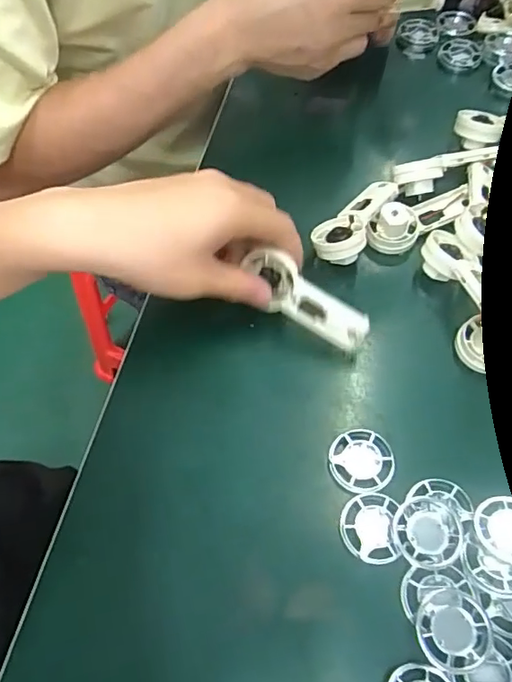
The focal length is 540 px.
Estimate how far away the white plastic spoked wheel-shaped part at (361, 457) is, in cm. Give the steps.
Endpoints: (327, 461), (395, 461)
Physical size ≈ 4.2 cm
Apparent size = 395 − 327 = 68 px
Depth = focal length × physical size / apparent size = 540 × 4.2 / 68 = 33.4 cm
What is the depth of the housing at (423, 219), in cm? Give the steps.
Endpoints: (366, 228), (466, 205)
Physical size ≈ 7.9 cm
Apparent size = √((466 − 366)² + (228 − 205)²) = 103 px
Depth = focal length × physical size / apparent size = 540 × 7.9 / 103 = 41.4 cm
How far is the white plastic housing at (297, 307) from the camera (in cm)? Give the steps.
Endpoints: (244, 257), (360, 346)
Physical size ≈ 9.7 cm
Apparent size = √((360 − 244)² + (346 − 257)²) = 146 px
Depth = focal length × physical size / apparent size = 540 × 9.7 / 146 = 35.9 cm
